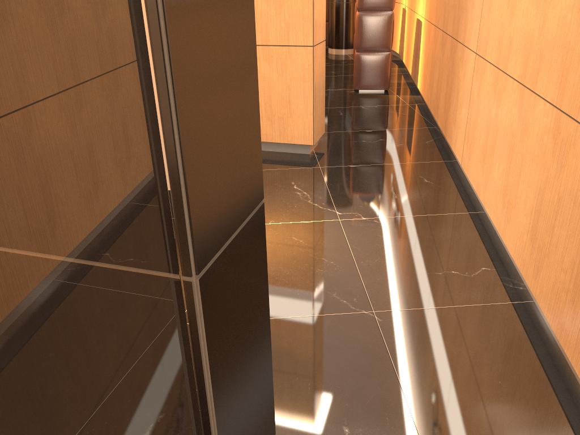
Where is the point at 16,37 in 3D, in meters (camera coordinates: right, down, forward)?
(-0.26, -0.17, 0.48)

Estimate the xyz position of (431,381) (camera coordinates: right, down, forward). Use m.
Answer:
(0.56, 0.65, 2.00)

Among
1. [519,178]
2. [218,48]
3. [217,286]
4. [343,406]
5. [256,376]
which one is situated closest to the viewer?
[218,48]

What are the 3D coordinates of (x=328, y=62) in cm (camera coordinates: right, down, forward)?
(69, -280, 905)

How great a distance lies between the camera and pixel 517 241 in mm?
2554

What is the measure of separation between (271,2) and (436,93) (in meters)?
2.00

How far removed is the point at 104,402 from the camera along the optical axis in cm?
68

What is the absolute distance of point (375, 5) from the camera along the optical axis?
20.5 feet

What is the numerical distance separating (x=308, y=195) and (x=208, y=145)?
8.94 feet

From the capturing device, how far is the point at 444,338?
2.23 m

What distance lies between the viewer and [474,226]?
318 centimetres

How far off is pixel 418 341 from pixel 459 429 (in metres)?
0.48

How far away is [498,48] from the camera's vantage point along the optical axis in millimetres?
2979

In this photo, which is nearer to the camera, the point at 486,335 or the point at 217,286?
the point at 217,286

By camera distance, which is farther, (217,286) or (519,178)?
(519,178)

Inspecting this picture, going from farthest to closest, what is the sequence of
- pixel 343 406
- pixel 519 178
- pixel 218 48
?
pixel 519 178 → pixel 343 406 → pixel 218 48

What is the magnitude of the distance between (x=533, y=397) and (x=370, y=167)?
2534 mm

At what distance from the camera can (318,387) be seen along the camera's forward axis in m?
1.98

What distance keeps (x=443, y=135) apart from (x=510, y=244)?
244 cm

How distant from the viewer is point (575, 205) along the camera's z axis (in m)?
1.93

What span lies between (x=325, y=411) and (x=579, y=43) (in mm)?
1705

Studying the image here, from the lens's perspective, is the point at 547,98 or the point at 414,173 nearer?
the point at 547,98

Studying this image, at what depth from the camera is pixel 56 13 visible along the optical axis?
1.79 feet
